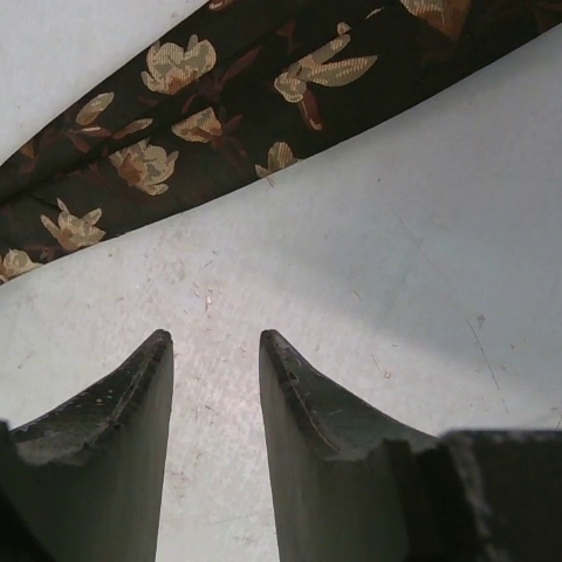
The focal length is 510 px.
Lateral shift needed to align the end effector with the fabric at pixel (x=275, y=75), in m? right by 0.022 m
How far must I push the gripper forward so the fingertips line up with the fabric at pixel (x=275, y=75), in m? ~0.086 m
